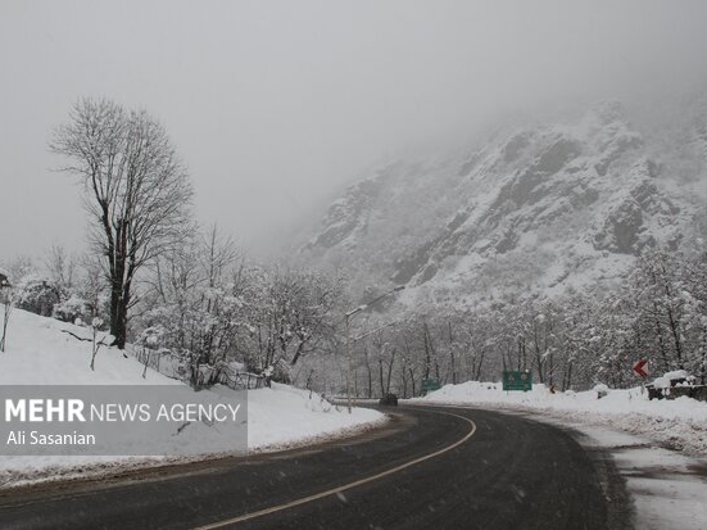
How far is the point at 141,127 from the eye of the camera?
28.0 meters

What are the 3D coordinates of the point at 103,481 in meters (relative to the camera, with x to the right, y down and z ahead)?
(-5.15, 4.47, 11.47)

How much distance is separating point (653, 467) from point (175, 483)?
996 cm

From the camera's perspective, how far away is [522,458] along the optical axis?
45.1ft

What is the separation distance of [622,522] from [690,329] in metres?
42.3

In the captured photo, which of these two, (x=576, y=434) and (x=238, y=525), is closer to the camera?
(x=238, y=525)

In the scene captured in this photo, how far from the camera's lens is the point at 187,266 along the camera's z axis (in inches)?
1171

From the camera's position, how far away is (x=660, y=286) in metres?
46.4

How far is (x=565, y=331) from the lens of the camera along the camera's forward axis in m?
73.1

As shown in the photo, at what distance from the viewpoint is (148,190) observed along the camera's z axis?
92.4ft

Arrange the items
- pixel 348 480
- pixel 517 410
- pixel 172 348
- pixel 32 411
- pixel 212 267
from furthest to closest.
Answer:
pixel 517 410 > pixel 212 267 > pixel 172 348 > pixel 32 411 > pixel 348 480

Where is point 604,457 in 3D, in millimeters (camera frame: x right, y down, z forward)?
(6198, 4746, 13578)

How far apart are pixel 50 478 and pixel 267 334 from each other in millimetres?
31445

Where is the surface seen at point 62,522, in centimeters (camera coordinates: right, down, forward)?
(-402, 356, 770)

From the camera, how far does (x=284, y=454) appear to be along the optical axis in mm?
16120

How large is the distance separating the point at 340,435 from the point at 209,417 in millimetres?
5322

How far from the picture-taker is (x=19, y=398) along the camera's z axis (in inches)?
634

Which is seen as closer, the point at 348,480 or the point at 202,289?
the point at 348,480

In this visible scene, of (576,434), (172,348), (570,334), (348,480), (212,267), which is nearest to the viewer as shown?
(348,480)

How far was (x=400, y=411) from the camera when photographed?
41707 millimetres

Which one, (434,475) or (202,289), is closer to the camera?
(434,475)

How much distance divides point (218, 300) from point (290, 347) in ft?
68.2

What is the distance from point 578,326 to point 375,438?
52.4m
